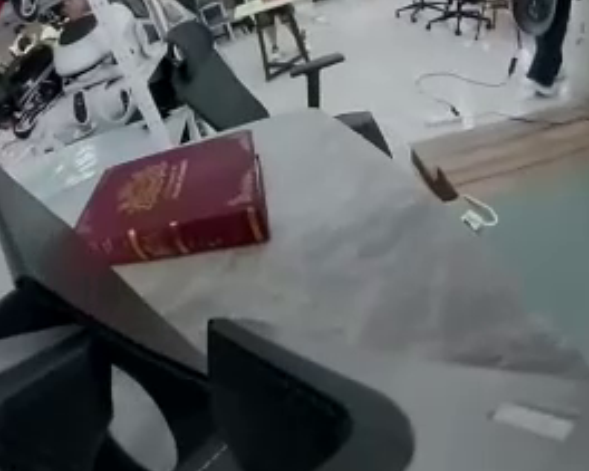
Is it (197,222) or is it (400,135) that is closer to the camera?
(197,222)

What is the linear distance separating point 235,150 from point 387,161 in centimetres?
17.8

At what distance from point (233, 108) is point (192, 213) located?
3.362 feet

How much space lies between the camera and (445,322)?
10.52 inches

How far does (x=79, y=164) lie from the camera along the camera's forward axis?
1.407 meters

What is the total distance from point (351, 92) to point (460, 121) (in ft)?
3.131

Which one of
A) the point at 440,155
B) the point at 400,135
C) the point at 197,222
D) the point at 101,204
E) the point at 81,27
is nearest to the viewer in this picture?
the point at 197,222

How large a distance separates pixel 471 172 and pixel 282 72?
7.737 ft

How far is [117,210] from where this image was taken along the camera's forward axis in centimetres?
35.6

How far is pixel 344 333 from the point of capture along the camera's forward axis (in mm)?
276

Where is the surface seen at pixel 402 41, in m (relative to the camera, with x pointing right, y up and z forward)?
(1.245, 1.907, 3.298)

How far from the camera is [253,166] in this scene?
0.368 meters

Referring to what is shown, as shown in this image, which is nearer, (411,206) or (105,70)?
(411,206)

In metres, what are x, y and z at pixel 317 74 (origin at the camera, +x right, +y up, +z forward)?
(0.140, 0.709, 1.466)

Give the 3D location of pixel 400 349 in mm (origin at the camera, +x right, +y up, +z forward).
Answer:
(78, -82, 260)

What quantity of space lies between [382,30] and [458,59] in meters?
1.308

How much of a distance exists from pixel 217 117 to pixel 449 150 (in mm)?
1309

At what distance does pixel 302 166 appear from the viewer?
0.433 meters

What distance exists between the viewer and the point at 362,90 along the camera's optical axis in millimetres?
2754

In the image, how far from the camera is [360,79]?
2886 millimetres

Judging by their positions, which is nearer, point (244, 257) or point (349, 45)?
point (244, 257)

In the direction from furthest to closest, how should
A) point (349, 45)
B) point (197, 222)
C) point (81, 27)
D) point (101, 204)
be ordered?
point (349, 45) > point (81, 27) > point (101, 204) > point (197, 222)

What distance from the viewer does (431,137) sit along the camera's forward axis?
6.919 feet
